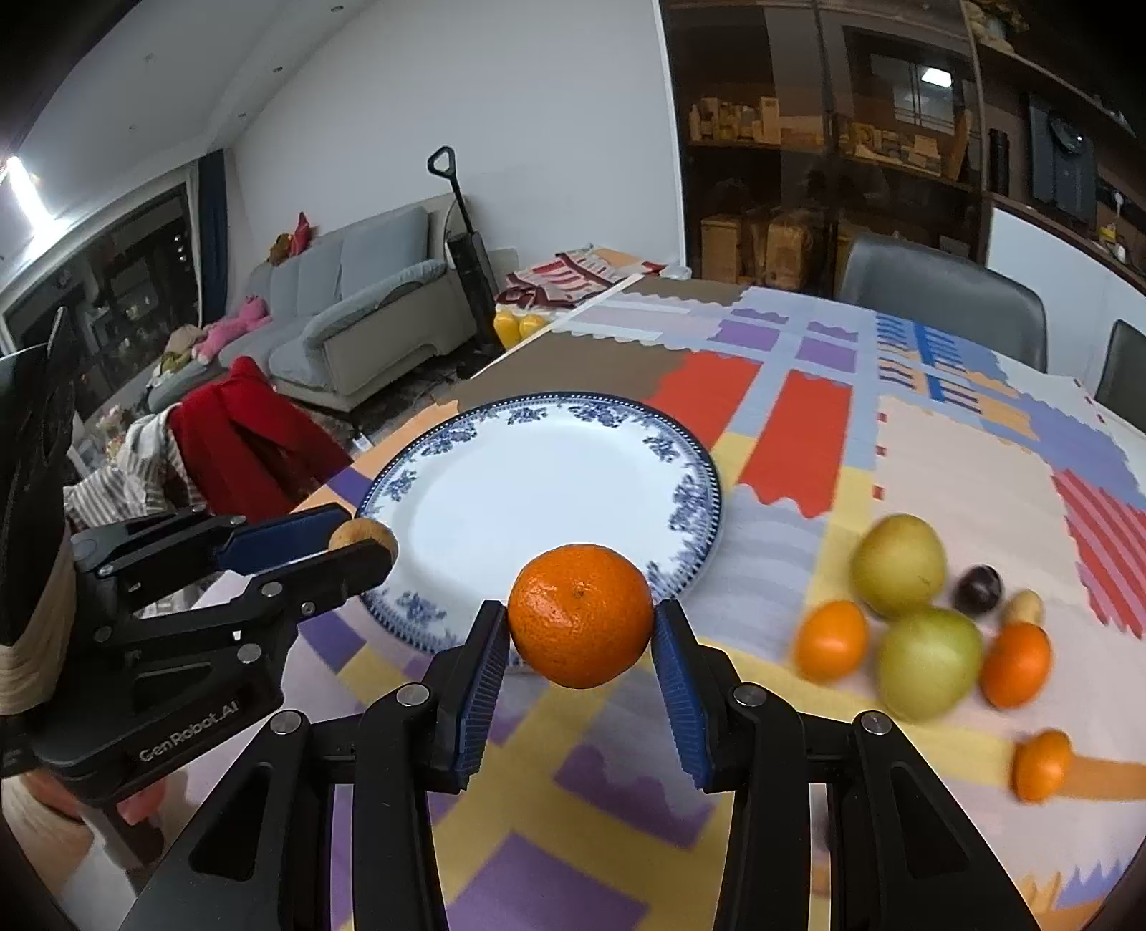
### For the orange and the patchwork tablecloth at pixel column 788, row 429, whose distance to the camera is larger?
The patchwork tablecloth

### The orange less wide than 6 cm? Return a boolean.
True

